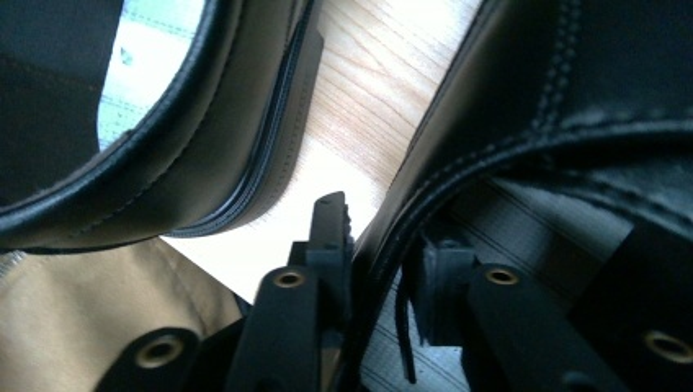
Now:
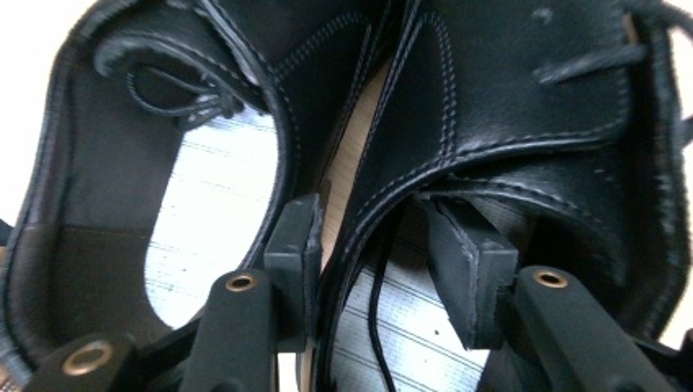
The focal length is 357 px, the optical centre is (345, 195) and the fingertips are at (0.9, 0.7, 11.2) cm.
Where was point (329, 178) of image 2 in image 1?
[320, 31]
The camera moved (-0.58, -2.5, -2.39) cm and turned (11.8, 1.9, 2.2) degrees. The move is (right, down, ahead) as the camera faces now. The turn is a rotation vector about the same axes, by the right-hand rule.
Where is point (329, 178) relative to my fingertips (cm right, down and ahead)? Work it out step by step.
In image 1: (320, 31)
Lens distortion: small
With the camera's turn undone = (320, 31) rotated by (-11.8, -1.9, -2.2) degrees = (306, 114)
Disparity in y = 114 − 178 = -64 px
Pixels from centre = 114 − 195 = -81 px
Depth = (focal length × move down − pixels from centre × move ahead) ÷ disparity = (357 × (-2.5) − (-81) × (-2.39)) ÷ (-64) = (-892.5 − 193.59) ÷ (-64) = -1086.09 ÷ (-64) = 17.0 cm
Right of the camera = (x − centre x) × depth ÷ focal length = (329 − 345) × 17.0 ÷ 357 = -0.8 cm
Down from the camera = (y − centre y) × depth ÷ focal length = (178 − 195) × 17.0 ÷ 357 = -0.8 cm
From the fingertips = (right, down, depth) − fingertips = (-0.8, -0.8, 17.0) − (0.9, 0.7, 11.2) = (-1.7, -1.5, 5.8) cm
Would closing now pinch that exact spot? no
